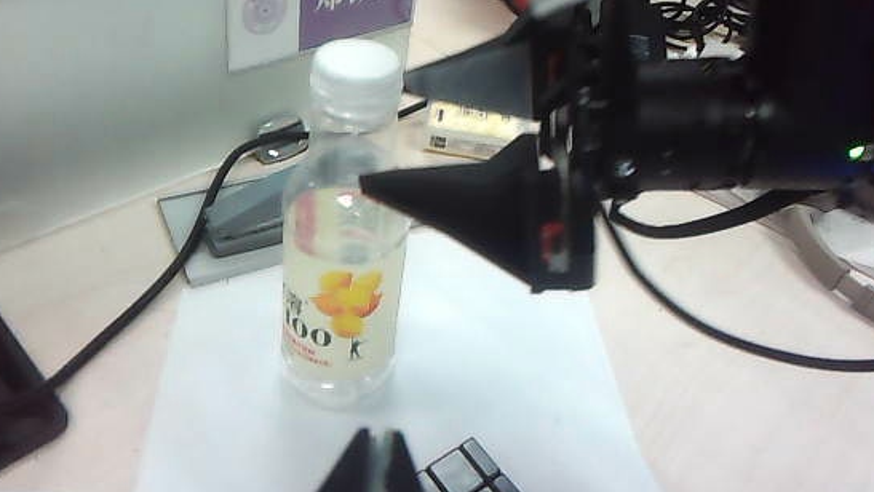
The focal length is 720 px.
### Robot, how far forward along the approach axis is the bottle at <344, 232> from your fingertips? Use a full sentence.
For the fingertips to be even with the bottle at <344, 232>, the arm must advance 213mm.

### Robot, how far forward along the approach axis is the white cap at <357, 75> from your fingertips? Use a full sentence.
For the fingertips to be even with the white cap at <357, 75>, the arm must advance 220mm.

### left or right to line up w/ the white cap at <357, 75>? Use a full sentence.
Aligning the TCP with the white cap at <357, 75> requires a shift to the left.

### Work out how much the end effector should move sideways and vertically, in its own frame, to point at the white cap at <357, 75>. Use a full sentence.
To center the white cap at <357, 75> on the tool axis, the gripper moves 32mm to the left and 41mm down.

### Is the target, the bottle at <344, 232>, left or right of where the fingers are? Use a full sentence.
In the photo, the bottle at <344, 232> is found to the left of the gripper.

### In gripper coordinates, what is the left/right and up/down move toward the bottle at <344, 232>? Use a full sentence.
To line the gripper up with the bottle at <344, 232> in its own frame, it should move 42mm to the left and 118mm down.

